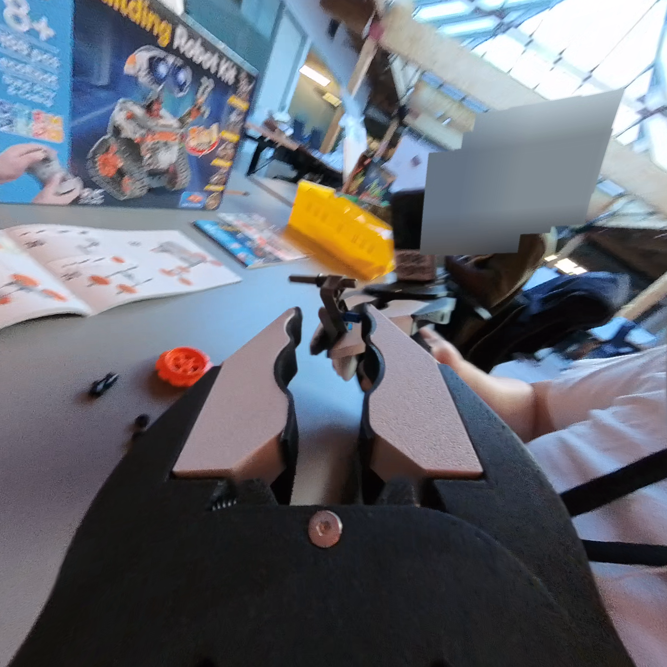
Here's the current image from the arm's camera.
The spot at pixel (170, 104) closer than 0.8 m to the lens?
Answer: Yep
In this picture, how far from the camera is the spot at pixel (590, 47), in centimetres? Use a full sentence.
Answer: The distance between the lens and the spot at pixel (590, 47) is 462.3 cm.
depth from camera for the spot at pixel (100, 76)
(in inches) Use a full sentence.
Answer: From the viewpoint of this photo, the spot at pixel (100, 76) is 11.0 in away.
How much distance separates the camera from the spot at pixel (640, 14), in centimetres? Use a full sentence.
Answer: The spot at pixel (640, 14) lies at roughly 424.8 cm from the camera.
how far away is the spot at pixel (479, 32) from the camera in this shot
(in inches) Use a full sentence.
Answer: In camera coordinates, the spot at pixel (479, 32) has a depth of 196.4 in.
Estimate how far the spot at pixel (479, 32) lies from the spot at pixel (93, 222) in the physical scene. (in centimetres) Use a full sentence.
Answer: The 3D distance between the spot at pixel (93, 222) and the spot at pixel (479, 32) comes to 757.8 cm.
